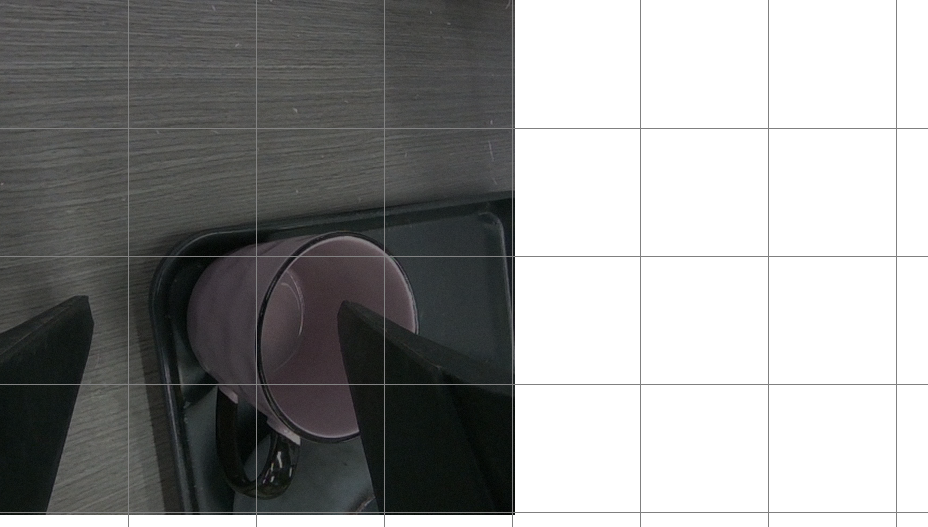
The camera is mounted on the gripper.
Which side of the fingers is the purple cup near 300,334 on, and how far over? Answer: Best guess: 52 mm to the right.
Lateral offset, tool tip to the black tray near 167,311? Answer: Close to 27 mm to the left.
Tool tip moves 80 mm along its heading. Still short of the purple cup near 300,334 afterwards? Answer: Nope
